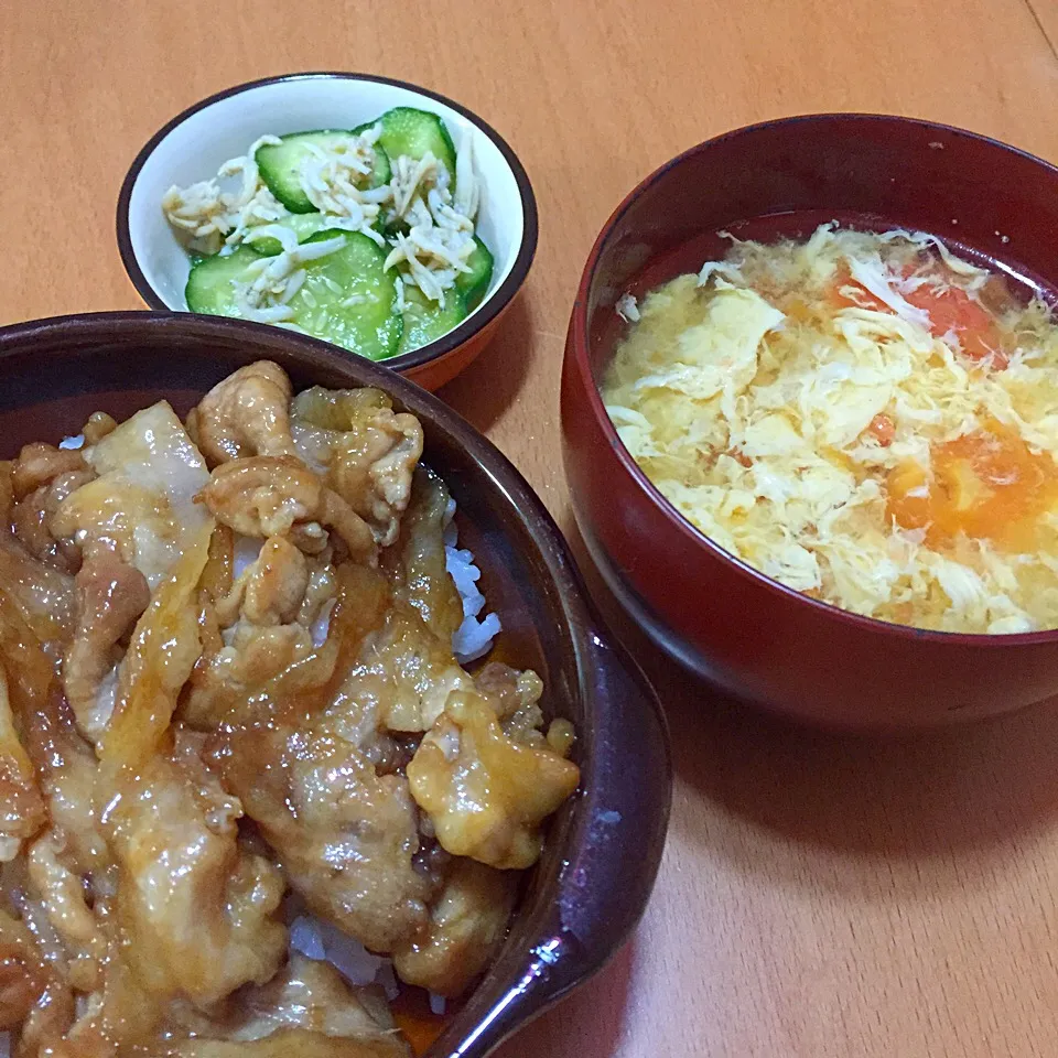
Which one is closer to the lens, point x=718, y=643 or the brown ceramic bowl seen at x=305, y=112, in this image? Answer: Point x=718, y=643 is closest.
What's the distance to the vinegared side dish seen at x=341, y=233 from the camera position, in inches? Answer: The vinegared side dish seen at x=341, y=233 sits about 13.6 inches away.
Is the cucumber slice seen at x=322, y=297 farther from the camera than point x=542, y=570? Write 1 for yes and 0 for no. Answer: 1
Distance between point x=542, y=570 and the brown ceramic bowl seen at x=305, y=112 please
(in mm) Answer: That's roughly 162 millimetres.
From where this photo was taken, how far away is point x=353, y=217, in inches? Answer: Roughly 13.8 inches from the viewpoint.
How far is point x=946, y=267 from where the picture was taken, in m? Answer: Depth: 0.323 metres.
